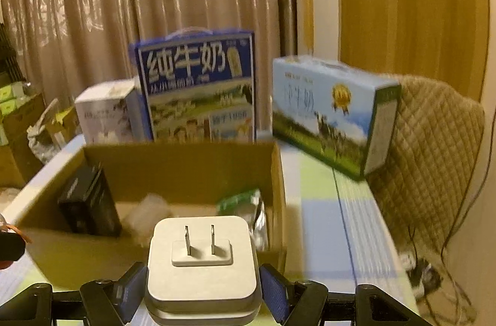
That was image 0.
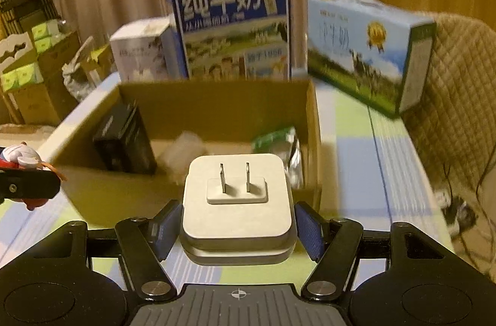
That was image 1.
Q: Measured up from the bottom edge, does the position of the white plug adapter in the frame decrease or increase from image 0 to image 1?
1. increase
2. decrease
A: 1.
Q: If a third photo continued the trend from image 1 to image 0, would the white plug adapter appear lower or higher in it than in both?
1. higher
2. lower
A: 2.
